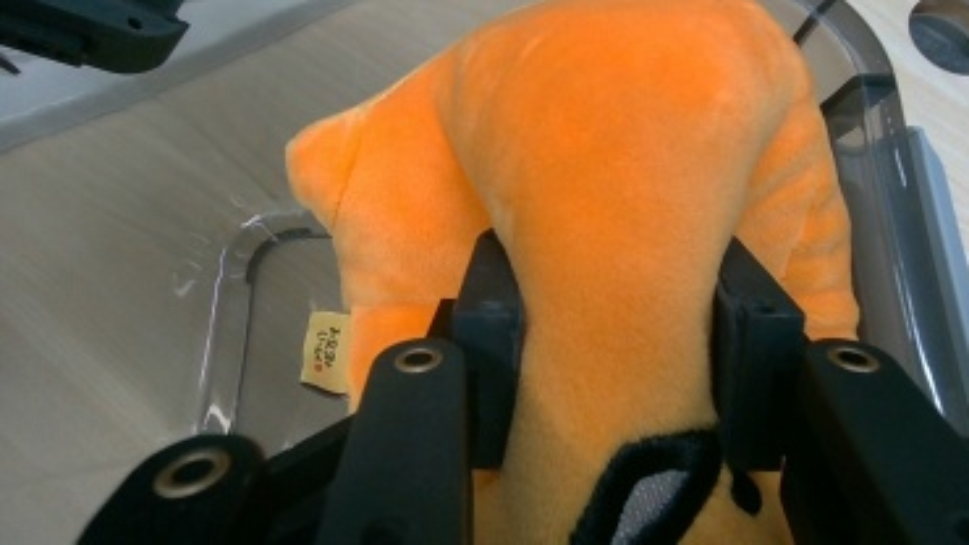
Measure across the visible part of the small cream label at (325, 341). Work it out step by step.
Real span ~ 3.0 cm
Edge pixels: (324, 388), (327, 312)
Span in the image = sqrt((327 - 324)**2 + (388 - 312)**2) = 76 px
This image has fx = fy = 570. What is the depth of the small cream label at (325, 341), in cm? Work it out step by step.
Distance = focal length * real span / span in the image = 570 * 3.0 / 76 = 22.5 cm
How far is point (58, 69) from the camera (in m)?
0.269
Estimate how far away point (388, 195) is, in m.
0.098
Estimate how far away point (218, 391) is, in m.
0.229
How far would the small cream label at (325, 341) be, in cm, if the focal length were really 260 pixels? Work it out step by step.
Distance = focal length * real span / span in the image = 260 * 3.0 / 76 = 10.3 cm
